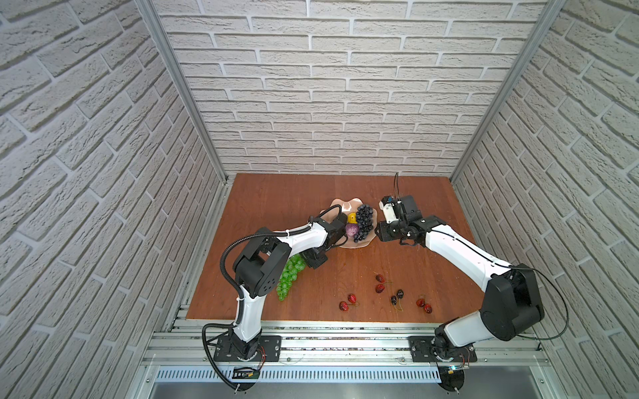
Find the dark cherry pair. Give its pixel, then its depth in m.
(400, 293), 0.849 m
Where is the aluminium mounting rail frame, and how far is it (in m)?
(313, 352), 0.761 m
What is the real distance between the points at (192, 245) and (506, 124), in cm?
134.1
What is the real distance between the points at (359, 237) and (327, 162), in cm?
44.0
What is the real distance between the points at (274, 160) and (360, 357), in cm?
90.8
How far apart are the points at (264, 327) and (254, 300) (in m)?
0.341
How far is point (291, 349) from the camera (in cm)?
76.2
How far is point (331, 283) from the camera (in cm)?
89.1
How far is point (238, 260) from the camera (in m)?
0.538
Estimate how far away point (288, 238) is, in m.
0.563
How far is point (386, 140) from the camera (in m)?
1.118
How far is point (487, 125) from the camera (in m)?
1.016
